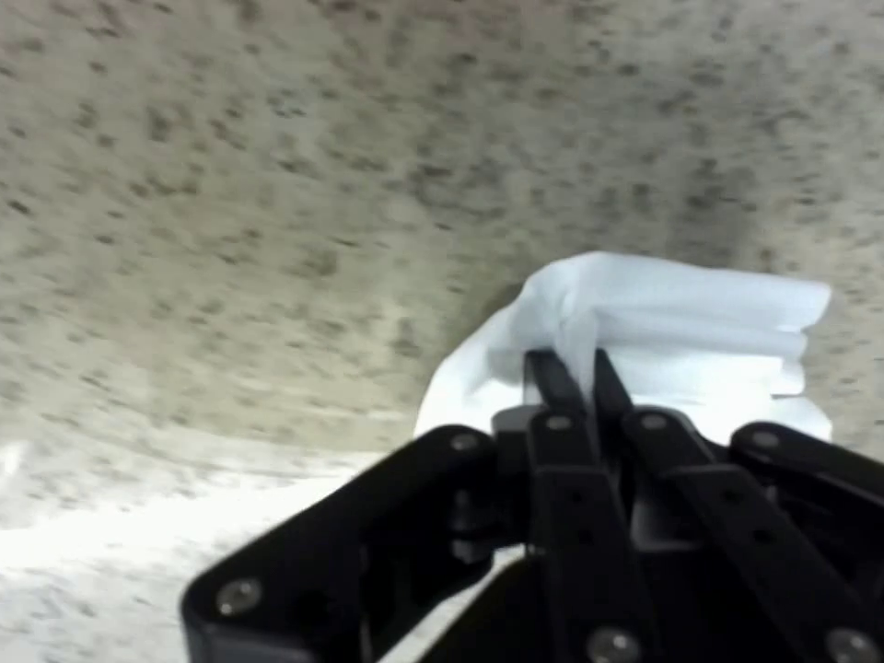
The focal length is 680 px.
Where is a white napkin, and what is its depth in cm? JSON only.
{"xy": [698, 328], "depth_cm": 17.1}
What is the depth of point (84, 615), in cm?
19.7
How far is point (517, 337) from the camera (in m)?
0.165
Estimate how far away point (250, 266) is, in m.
0.183
